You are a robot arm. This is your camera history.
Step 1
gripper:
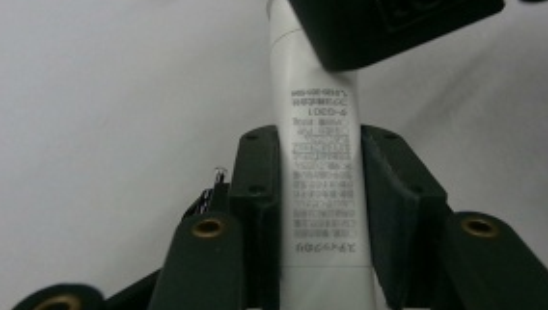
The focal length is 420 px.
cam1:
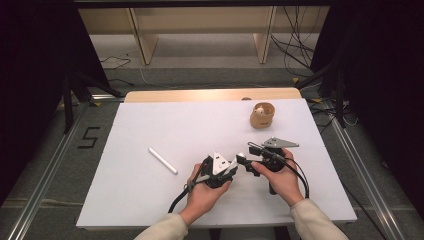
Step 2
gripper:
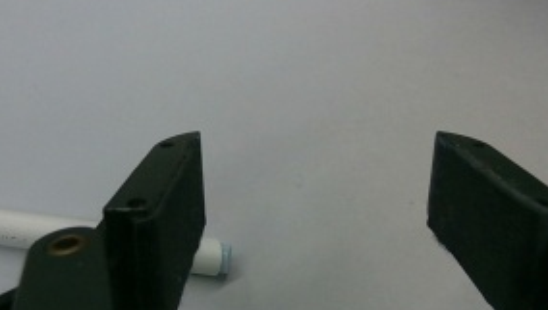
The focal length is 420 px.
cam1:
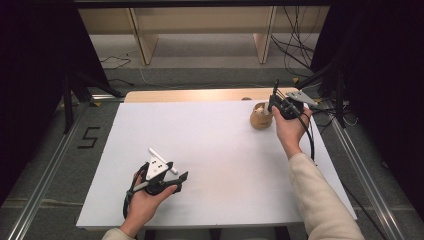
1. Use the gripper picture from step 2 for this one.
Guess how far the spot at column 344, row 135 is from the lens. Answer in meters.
0.198
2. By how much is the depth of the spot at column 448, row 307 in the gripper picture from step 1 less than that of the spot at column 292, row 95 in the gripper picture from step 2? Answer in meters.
0.145
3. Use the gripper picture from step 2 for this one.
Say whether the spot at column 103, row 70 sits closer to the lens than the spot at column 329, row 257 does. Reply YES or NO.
NO
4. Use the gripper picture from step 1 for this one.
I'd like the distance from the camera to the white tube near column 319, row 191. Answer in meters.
0.085
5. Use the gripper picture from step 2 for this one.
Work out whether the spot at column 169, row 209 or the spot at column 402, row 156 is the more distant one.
spot at column 402, row 156
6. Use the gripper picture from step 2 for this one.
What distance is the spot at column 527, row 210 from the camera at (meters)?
0.070
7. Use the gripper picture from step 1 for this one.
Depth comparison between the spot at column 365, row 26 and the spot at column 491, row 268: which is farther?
spot at column 365, row 26
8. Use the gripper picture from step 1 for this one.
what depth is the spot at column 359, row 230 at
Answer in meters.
0.082
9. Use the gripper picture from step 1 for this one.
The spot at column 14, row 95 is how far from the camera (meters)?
0.208
